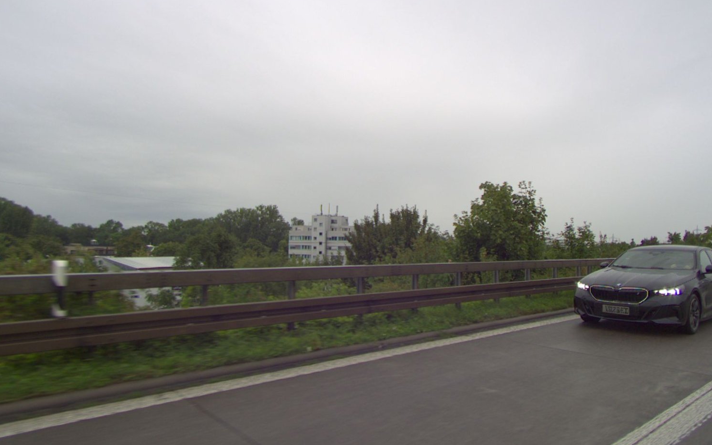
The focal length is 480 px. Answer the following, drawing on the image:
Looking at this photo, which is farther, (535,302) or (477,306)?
(535,302)

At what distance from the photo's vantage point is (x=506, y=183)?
1859cm

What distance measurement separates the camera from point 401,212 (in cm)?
2474

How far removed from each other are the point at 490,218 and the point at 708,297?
10.8 m

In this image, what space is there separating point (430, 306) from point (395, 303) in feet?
5.89

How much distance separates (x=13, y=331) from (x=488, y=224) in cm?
1576

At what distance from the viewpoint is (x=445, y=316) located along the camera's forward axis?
848 cm

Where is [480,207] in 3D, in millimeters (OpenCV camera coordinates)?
(5287, -613, 20238)

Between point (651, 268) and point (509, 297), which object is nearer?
point (651, 268)

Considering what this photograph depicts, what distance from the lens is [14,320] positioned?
4897mm

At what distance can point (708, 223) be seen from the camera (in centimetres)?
3905

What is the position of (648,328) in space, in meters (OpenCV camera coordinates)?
(5.23, 1.81, 8.47)

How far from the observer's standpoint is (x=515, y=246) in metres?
18.1

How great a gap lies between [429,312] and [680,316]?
414cm

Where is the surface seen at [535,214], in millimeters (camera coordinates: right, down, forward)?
(7313, -306, 19410)

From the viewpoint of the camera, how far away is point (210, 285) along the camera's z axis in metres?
6.10

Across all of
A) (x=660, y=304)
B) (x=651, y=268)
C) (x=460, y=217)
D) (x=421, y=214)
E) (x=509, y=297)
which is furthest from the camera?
(x=421, y=214)

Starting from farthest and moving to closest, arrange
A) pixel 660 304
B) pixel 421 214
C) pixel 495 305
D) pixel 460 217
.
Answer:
1. pixel 421 214
2. pixel 460 217
3. pixel 495 305
4. pixel 660 304

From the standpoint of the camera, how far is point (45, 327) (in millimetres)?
4662

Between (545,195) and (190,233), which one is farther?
(190,233)

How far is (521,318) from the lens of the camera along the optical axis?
30.6 ft

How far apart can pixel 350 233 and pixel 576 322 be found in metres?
16.4

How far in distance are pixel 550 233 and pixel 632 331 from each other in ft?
42.3
